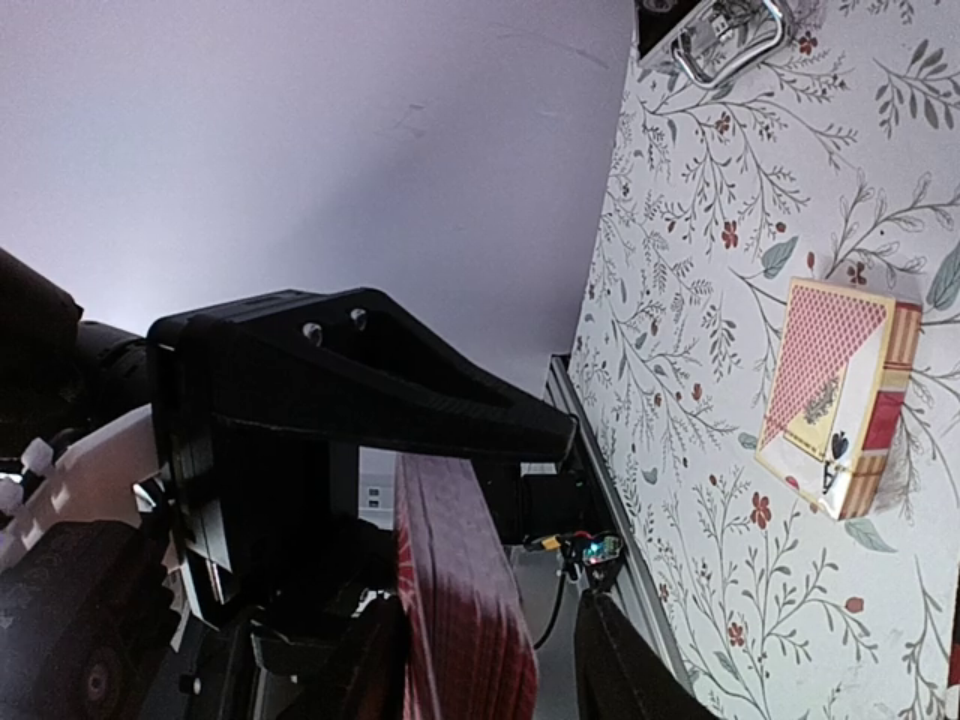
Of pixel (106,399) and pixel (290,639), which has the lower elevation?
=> pixel (290,639)
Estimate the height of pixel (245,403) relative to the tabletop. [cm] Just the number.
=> 22.2
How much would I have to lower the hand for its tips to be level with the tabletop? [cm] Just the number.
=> 16.9
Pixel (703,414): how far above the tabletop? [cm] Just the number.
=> 0.0
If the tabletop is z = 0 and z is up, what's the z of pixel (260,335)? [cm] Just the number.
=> 21.8
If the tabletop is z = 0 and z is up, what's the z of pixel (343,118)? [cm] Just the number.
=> 27.6
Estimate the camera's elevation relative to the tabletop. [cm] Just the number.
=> 18.7
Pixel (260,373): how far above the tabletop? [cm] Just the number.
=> 21.8
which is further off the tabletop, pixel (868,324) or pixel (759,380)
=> pixel (868,324)
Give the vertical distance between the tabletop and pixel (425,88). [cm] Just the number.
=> 19.0
